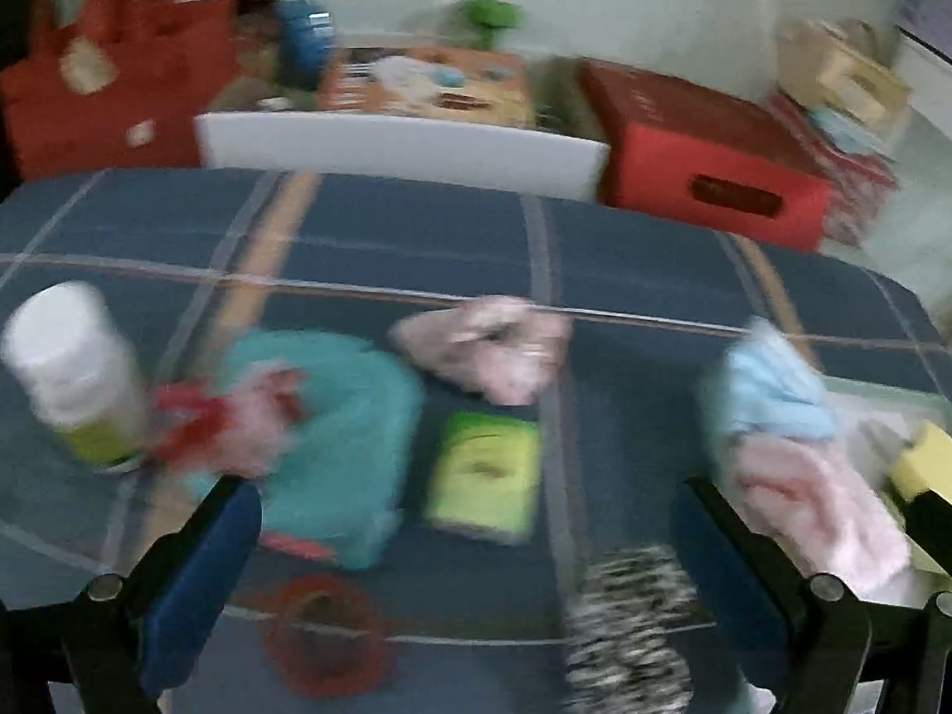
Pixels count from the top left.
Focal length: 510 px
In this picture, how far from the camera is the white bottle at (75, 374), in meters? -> approx. 0.178 meters
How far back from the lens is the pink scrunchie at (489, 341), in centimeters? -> approx. 27.6 centimeters
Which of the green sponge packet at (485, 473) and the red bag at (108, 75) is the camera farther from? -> the red bag
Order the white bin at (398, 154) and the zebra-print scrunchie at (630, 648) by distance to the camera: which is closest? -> the zebra-print scrunchie
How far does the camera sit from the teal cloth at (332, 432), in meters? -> approx. 0.179 meters
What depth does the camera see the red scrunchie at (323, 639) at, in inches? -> approx. 7.8 inches
